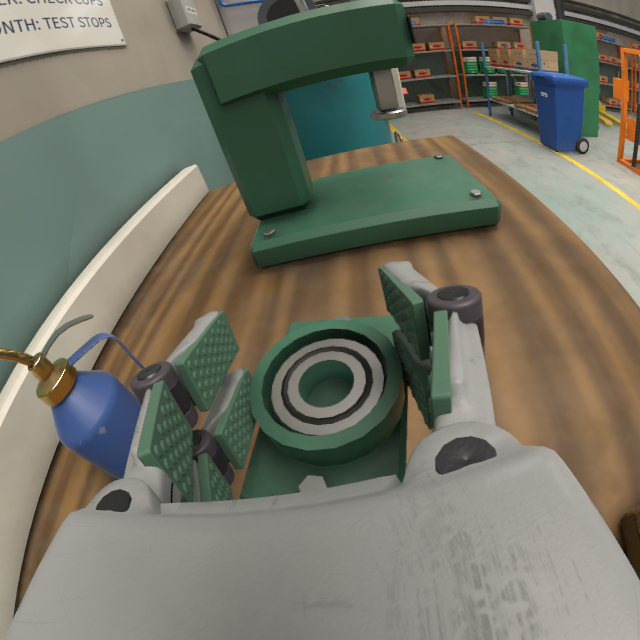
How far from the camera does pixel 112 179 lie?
489 millimetres

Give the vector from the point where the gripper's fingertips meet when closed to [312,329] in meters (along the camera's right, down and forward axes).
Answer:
(-0.001, -0.010, 0.029)

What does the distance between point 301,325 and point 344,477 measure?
0.311 ft

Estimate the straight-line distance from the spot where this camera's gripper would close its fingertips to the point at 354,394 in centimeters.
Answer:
2.3

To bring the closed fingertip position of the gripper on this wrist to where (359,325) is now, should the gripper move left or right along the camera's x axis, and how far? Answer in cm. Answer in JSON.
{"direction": "right", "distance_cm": 2.1}

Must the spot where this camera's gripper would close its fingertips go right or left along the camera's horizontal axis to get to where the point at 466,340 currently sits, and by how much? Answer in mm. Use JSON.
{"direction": "right", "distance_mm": 36}

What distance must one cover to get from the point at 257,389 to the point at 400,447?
0.219ft

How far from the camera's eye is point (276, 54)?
10.33 inches

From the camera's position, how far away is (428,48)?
3.960m

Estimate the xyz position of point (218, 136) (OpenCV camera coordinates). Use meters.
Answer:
(-0.126, -0.227, 0.341)

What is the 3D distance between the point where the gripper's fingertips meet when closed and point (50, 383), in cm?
20.4

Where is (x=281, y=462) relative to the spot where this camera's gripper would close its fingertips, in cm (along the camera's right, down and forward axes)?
(-1.5, 4.7, 0.2)

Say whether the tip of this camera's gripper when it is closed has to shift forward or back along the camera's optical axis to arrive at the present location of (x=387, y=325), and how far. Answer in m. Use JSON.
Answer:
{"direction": "forward", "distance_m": 0.043}

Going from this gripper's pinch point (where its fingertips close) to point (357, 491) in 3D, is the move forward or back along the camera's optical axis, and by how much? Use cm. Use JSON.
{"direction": "back", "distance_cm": 8.8}

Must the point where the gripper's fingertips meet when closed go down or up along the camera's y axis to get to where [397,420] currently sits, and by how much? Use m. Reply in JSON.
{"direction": "down", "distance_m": 0.028}

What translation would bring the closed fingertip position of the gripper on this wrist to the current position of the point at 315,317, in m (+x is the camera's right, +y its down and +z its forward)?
(-0.002, -0.017, 0.191)

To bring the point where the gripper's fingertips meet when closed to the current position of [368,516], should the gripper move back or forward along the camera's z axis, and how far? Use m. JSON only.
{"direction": "back", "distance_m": 0.098}

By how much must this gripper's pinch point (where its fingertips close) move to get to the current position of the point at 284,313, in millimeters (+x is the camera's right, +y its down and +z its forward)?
(-35, -21, 208)

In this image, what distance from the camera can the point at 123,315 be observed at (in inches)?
17.35

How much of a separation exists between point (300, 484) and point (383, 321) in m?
0.096
